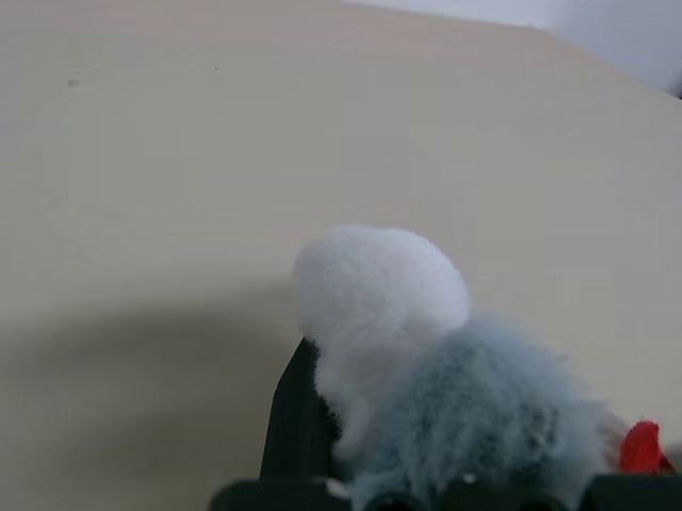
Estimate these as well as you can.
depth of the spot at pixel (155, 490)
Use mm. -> 114 mm
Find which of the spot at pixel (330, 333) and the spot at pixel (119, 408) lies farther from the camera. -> the spot at pixel (119, 408)
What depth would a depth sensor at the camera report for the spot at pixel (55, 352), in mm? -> 134 mm
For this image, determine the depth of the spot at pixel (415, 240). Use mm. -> 98 mm
